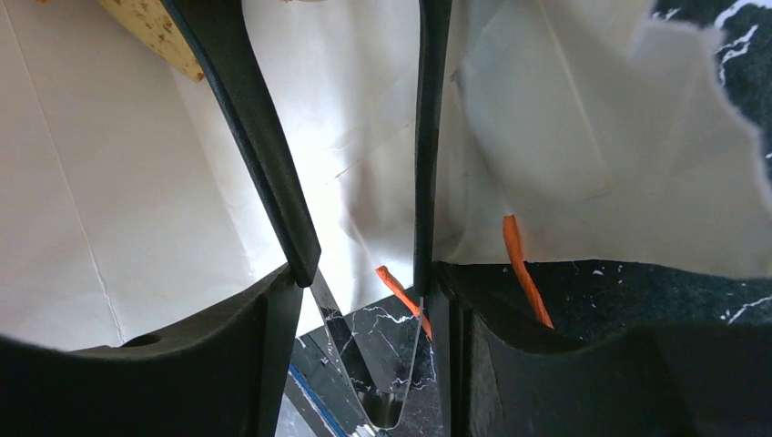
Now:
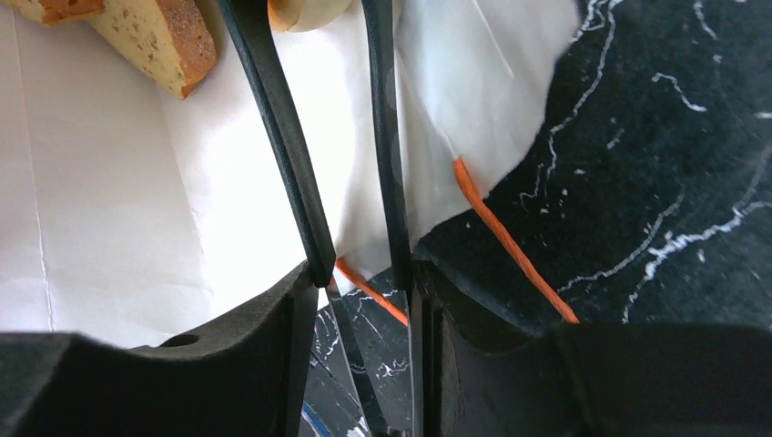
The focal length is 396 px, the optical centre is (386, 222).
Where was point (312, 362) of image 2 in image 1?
[323, 360]
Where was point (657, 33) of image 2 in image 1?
out of view
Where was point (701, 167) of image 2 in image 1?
out of view
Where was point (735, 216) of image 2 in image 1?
out of view
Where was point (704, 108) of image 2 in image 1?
out of view
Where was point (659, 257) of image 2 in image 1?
hidden
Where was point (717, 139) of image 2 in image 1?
out of view
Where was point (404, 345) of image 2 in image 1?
[422, 367]
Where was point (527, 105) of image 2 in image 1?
[593, 157]
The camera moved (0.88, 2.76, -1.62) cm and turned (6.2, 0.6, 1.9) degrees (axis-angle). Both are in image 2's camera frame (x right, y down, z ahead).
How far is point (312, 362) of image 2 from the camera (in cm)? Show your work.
Match in image 1: (323, 360)
Lens distortion: small
Corrected for the turn = (323, 360) rotated by (-6.2, -0.6, -1.9) degrees = (321, 413)
Parallax in y = 413 − 362 = 51 px
Pixels from centre = 413 − 222 = 191 px
Depth = (focal length × move down − pixels from centre × move ahead) / parallax = (396 × 2.76 − 191 × (-1.62)) / 51 = (1092.96 − (-309.42)) / 51 = 1402.38 / 51 = 27.5 cm
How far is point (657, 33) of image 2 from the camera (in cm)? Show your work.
Match in image 1: out of view, so can't triangulate
Estimated depth ≈ 9.1 cm
